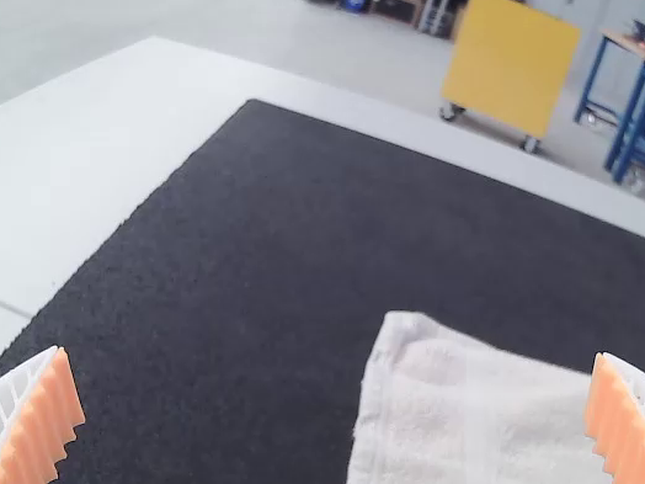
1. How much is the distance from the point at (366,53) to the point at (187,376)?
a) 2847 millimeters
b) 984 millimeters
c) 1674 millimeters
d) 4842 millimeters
d
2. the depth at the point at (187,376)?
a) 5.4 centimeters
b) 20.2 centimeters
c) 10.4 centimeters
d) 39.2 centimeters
d
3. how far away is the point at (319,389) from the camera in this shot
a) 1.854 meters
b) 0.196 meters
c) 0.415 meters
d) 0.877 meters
c
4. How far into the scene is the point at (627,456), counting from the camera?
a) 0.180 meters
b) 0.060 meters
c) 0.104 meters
c
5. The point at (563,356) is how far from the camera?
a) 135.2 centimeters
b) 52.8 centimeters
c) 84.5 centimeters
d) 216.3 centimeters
b
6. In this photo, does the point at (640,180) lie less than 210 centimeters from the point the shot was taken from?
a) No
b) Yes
a
